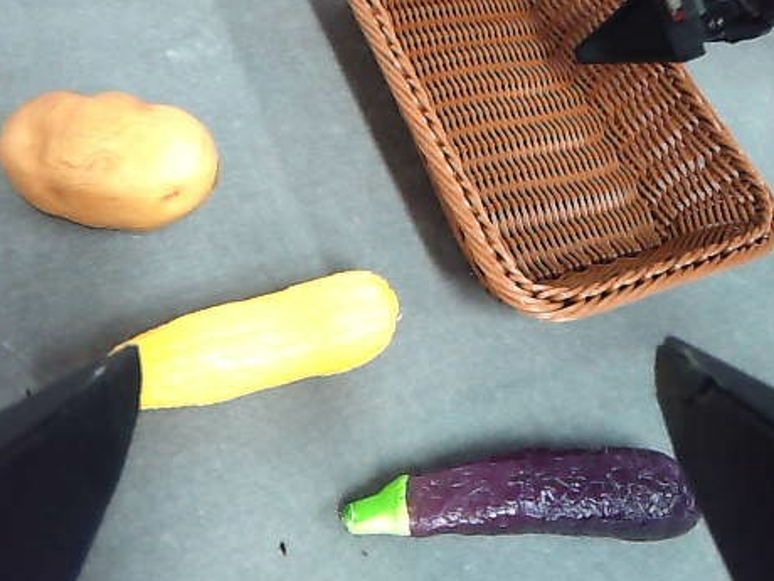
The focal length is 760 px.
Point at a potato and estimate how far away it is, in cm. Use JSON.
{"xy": [121, 160], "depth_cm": 33.2}
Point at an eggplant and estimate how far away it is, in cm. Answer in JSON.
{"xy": [618, 492], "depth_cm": 34.2}
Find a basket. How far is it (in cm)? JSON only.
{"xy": [596, 186], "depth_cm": 47.6}
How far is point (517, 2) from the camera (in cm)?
54.9
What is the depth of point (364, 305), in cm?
34.4
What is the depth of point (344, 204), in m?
0.422
